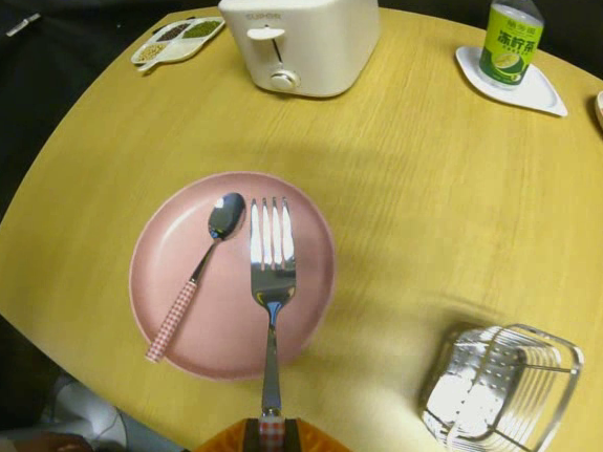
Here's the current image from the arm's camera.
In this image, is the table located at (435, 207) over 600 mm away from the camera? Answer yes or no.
No

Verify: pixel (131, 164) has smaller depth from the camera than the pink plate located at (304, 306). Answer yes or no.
No

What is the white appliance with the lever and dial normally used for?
Toasting bread

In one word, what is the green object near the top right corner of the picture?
Can

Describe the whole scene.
A yellowish wooden table holds a pink plate with cutlery on it. Around it are a white toaster, a divided dish with small foods in its sections, a green can on a white dish, and a metal basket. The surroundings beyond the table are dark.

